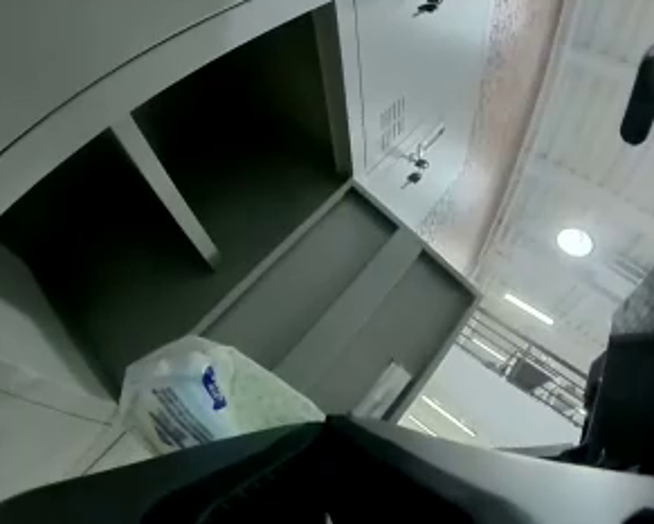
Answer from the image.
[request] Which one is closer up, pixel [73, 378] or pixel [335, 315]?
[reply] pixel [73, 378]
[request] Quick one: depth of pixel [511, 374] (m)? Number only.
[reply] 4.66
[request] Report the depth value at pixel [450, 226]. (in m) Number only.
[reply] 2.91
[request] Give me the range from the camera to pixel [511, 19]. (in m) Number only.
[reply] 1.70
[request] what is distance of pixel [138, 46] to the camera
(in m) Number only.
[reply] 0.18
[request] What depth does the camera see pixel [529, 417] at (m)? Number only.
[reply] 4.08
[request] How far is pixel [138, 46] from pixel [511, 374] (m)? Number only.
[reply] 5.66
